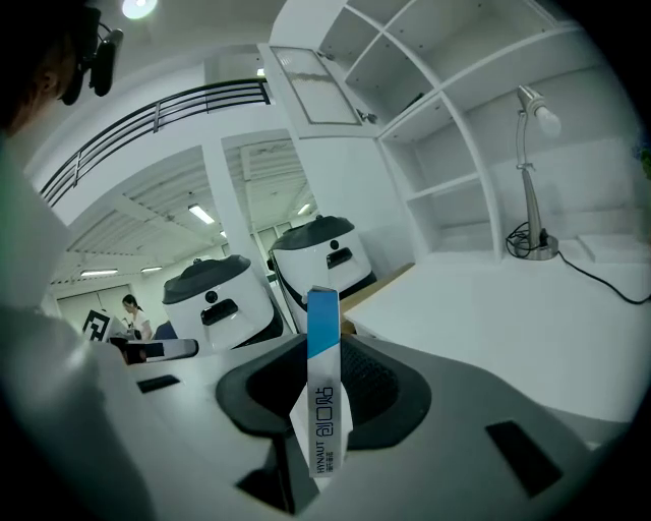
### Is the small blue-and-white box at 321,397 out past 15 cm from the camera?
No.

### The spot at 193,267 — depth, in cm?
55.6 cm.

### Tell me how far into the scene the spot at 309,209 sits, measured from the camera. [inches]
170.6 in.

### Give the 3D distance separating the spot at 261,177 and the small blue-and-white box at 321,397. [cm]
346.0 cm.

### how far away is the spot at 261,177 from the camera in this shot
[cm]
276.6 cm.

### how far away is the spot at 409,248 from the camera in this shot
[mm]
811 mm.

